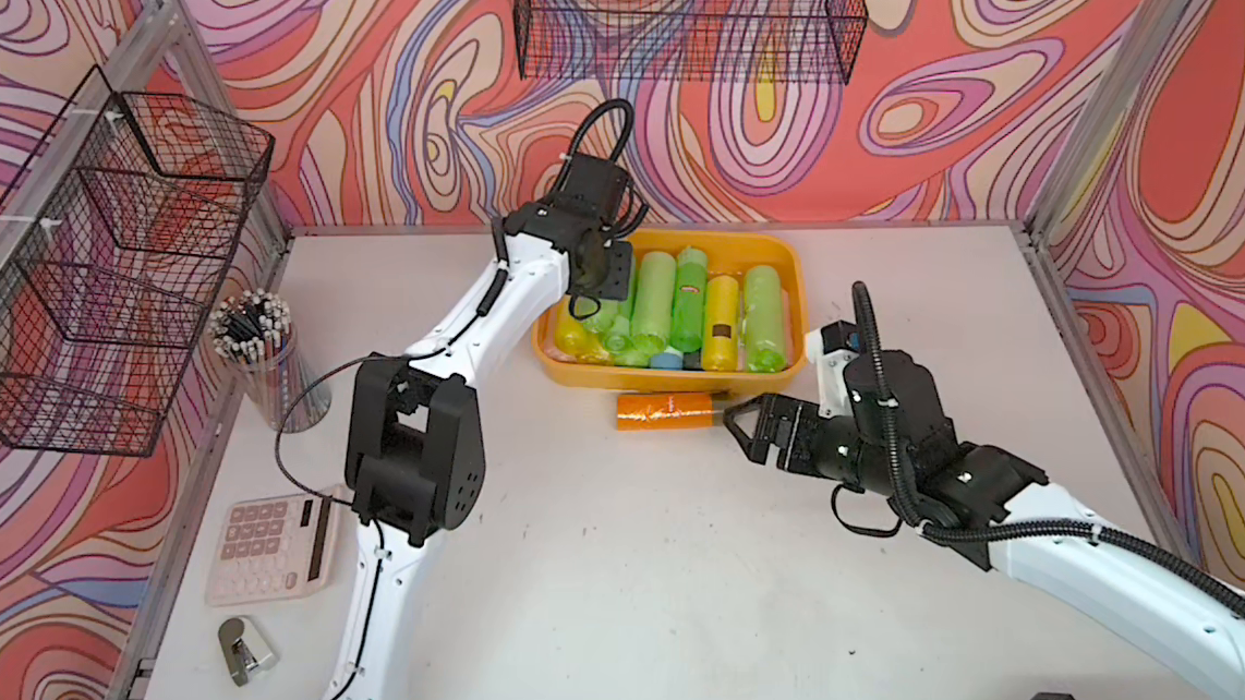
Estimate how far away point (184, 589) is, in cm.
87.8
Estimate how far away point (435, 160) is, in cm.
116.3
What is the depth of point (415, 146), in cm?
115.1
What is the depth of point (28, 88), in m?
0.751
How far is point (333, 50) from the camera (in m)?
1.028
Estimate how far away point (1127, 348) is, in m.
1.063
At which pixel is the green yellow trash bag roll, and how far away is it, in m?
(721, 344), 0.990 m
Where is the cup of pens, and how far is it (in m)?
(253, 328), 0.913 m
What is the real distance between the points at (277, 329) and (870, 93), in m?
0.816
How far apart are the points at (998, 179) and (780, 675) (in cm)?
80.4
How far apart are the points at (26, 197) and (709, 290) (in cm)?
73.4
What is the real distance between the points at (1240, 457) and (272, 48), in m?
1.229
